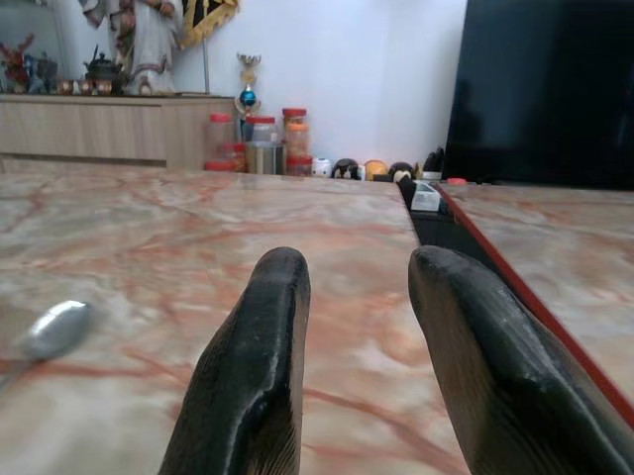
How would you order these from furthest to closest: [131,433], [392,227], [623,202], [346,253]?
[623,202] > [392,227] > [346,253] > [131,433]

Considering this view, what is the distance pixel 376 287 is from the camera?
0.422 m

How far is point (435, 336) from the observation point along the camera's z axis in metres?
0.087

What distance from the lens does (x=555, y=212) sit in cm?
77.5

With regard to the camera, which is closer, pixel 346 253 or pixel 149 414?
pixel 149 414

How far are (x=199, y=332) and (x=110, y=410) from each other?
9.2 cm

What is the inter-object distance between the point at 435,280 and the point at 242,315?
0.041 m

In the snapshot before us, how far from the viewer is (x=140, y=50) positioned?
1364 mm

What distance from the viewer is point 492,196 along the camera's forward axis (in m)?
0.873

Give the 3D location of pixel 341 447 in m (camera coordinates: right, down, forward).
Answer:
(0.015, 0.127, 0.227)

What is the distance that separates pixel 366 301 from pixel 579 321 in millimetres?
201

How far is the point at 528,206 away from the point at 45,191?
3.188 feet

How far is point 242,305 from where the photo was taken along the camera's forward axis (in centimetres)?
7.2

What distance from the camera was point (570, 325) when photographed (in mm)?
364

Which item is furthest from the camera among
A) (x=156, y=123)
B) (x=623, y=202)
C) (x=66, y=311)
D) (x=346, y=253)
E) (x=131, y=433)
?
(x=156, y=123)

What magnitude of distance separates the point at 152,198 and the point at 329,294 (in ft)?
1.563

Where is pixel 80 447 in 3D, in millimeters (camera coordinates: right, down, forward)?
(-132, 124, 221)

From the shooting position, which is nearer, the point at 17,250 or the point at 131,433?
the point at 131,433

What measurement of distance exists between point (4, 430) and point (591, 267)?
1.937ft

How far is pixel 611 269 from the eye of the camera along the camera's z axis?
1.596 feet

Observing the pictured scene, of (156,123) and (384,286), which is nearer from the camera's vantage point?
(384,286)

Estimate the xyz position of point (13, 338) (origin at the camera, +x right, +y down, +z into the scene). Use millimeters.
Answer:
(-239, 87, 312)

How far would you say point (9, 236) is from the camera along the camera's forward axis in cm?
52.2
